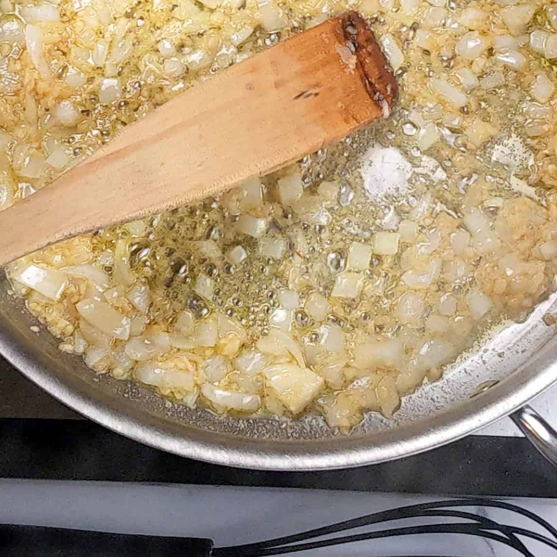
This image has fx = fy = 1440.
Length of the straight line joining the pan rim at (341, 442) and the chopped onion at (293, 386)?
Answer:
5.1 centimetres
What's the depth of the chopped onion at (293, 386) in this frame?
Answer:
56.7 centimetres
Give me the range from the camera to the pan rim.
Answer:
52.0 centimetres
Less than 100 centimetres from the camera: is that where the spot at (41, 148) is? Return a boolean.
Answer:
True
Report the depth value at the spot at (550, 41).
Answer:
60.1 centimetres
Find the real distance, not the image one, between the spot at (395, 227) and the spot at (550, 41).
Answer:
10.1 centimetres
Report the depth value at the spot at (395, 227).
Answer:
59.3 centimetres
